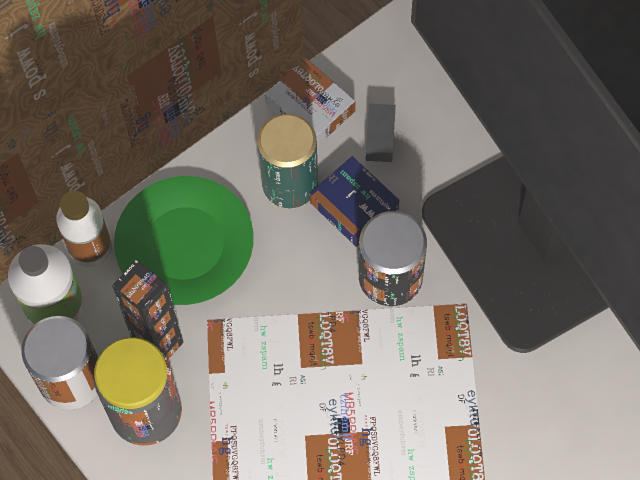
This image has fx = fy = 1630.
sensor-to-pixel x=38, y=280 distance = 1.7 m
the box at x=311, y=99 camera range = 1.9 m
depth at the can at x=61, y=361 = 1.7 m
distance from the block at x=380, y=132 to the box at x=311, y=99 = 0.1 m
